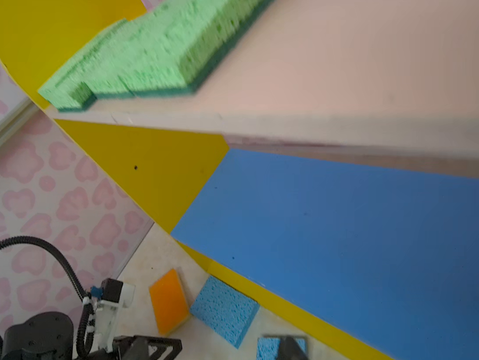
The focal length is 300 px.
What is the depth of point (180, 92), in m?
0.171
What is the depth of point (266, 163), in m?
0.505
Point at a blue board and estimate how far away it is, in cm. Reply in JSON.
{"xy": [478, 277], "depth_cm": 26.5}
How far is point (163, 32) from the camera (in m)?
0.206
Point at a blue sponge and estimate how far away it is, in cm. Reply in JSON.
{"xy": [224, 308], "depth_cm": 52.5}
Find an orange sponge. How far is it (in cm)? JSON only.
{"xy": [168, 299], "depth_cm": 59.9}
